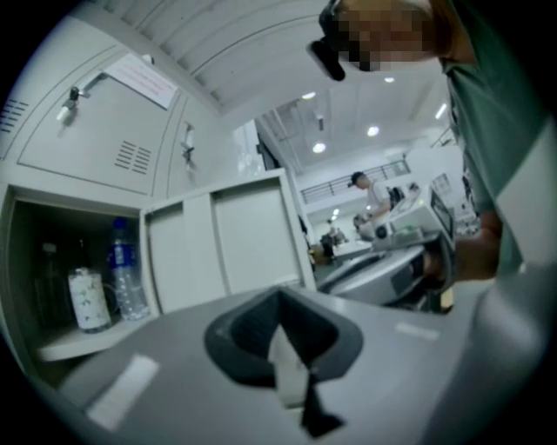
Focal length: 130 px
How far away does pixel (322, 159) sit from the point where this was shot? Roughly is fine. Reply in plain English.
5960 mm from the camera.
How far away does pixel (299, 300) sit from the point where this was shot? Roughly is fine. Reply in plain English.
80 mm from the camera.
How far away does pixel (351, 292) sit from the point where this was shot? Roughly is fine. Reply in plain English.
91 mm from the camera.
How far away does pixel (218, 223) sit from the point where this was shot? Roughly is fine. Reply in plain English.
174 mm from the camera.
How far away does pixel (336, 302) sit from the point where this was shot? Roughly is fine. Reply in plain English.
70 mm from the camera.
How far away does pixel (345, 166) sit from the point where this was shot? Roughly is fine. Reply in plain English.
5594 mm from the camera.
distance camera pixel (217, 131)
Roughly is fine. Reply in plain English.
424 mm from the camera.
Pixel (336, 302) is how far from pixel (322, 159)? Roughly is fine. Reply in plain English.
~7047 mm
